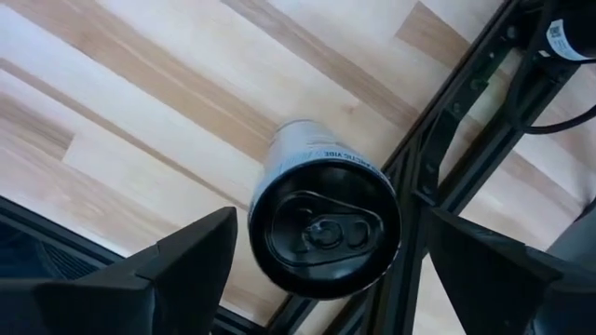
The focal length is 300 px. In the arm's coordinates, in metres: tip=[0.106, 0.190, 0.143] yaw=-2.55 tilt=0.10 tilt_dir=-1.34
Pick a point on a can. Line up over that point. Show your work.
Can: pixel (326, 222)
Where the gripper would land: (333, 220)
Gap right in the image ≈ -0.003 m
Gap up in the image ≈ -0.001 m
Image right, in the arm's axes = (cos(yaw), sin(yaw)) = (cos(-2.55), sin(-2.55)) = (-0.830, -0.558)
Image up, in the arm's axes = (-sin(yaw), cos(yaw)) = (0.558, -0.830)
Move = gap right × image right + gap up × image up = -0.003 × (-0.830, -0.558) + (-0.001) × (0.558, -0.830) = (0.002, 0.003) m
New position = tip + move = (0.106, 0.190) + (0.002, 0.003) = (0.108, 0.193) m
Distance to move = √(0.002² + 0.003²) = 0.004 m
Lined up before moving (within 0.02 m)? 0.004 < 0.02, so yes
